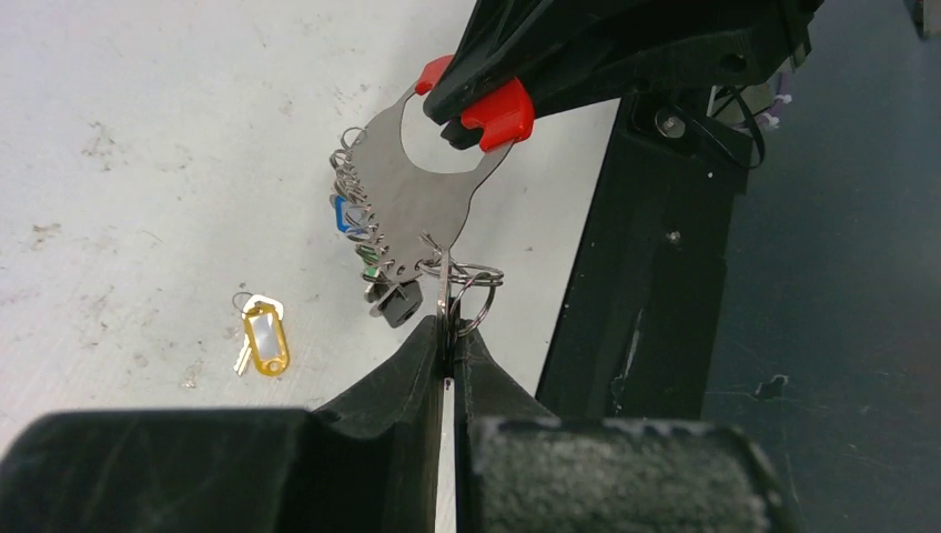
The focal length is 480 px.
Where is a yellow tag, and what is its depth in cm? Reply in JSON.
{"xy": [263, 322], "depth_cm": 32.4}
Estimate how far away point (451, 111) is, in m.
0.193
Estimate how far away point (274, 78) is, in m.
0.369
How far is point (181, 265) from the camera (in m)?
0.324
